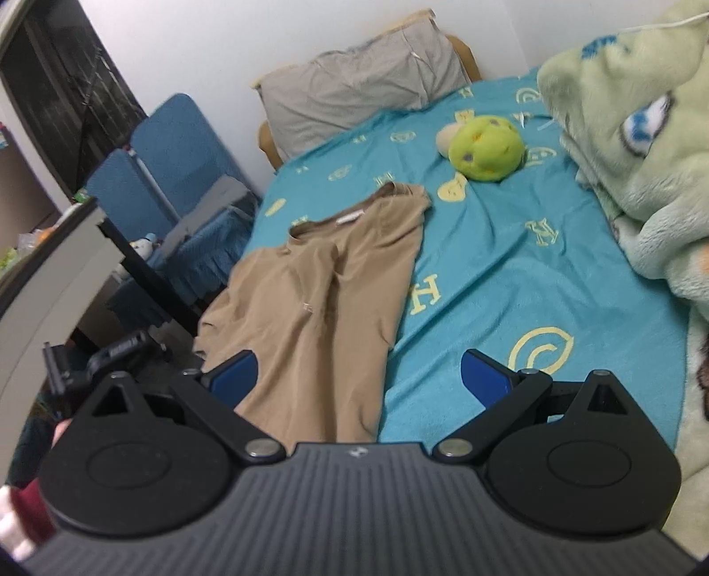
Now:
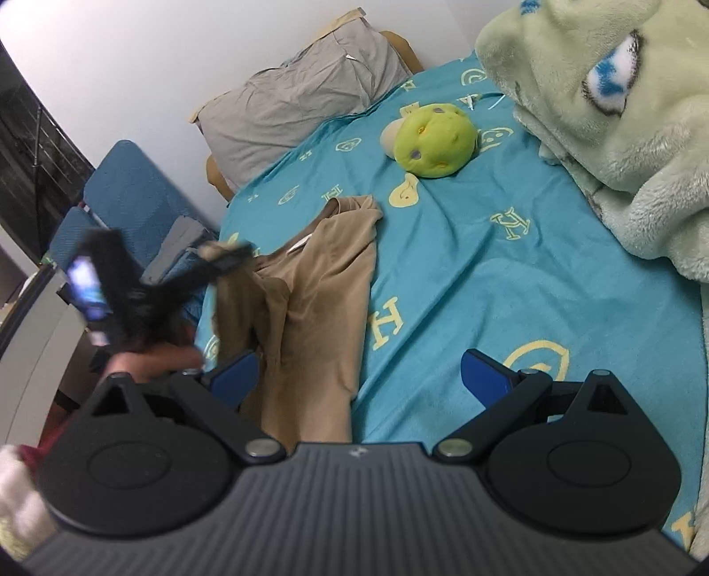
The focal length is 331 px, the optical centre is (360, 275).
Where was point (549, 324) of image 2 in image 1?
[561, 316]
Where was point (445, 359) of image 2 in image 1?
[472, 329]
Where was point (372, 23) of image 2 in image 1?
[440, 26]
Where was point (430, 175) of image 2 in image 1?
[478, 178]
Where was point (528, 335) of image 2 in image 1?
[542, 322]
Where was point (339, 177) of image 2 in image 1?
[392, 164]
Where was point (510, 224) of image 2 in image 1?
[541, 232]
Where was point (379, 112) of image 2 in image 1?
[435, 112]
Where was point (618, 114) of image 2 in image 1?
[643, 156]
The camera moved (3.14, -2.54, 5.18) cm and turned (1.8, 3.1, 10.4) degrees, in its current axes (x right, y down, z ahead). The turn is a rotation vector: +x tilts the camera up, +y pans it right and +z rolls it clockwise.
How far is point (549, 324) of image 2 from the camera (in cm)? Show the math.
In image 1: (561, 316)
Lens distortion: too large to triangulate
Depth ≈ 23.3 cm
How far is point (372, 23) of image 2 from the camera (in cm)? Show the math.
In image 1: (440, 26)
Lens distortion: too large to triangulate
Depth ≈ 92.8 cm
